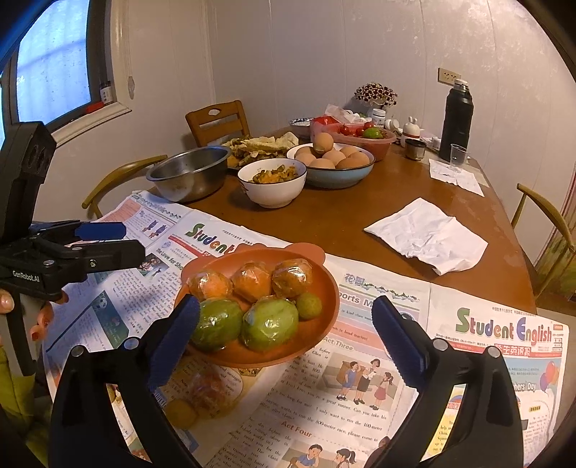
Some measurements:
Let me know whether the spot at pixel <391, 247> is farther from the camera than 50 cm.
no
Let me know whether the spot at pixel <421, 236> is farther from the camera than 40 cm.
no
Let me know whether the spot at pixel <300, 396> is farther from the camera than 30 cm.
no
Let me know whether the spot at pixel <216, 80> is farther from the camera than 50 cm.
yes
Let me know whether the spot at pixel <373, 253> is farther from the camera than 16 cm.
yes
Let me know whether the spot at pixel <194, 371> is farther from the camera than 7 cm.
yes
